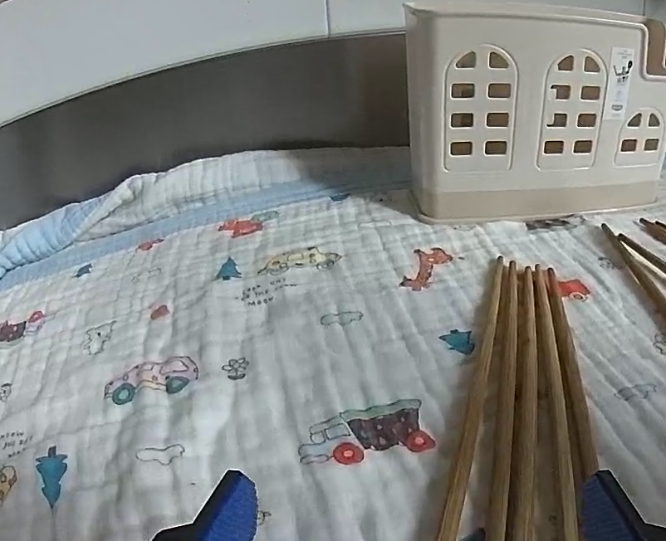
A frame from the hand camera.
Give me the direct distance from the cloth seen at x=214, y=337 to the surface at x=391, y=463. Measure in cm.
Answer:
Around 12.3 cm, point to point.
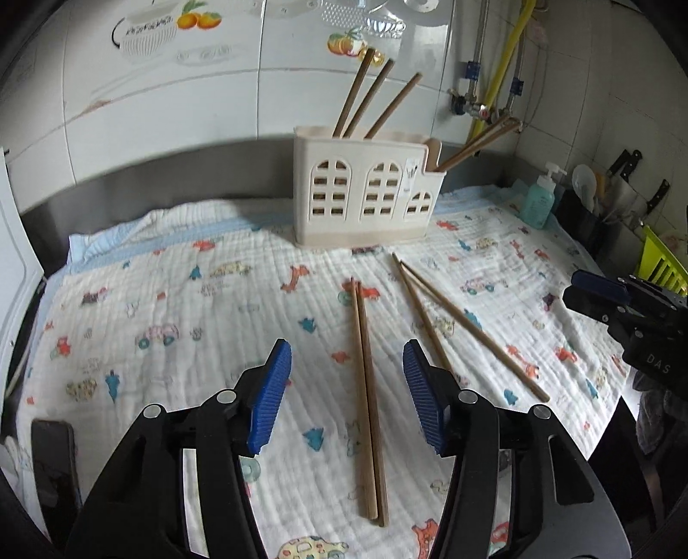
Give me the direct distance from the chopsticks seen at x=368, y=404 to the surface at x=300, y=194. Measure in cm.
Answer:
Around 22.8 cm, point to point.
